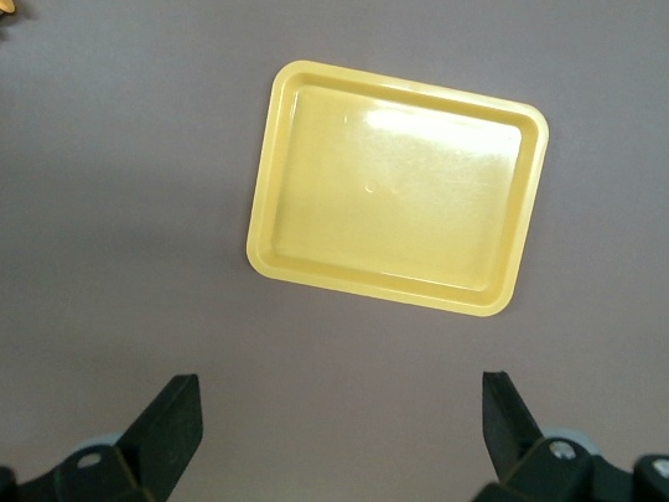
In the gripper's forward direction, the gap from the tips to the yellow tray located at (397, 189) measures 0.444 meters.
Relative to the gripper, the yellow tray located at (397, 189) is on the right.
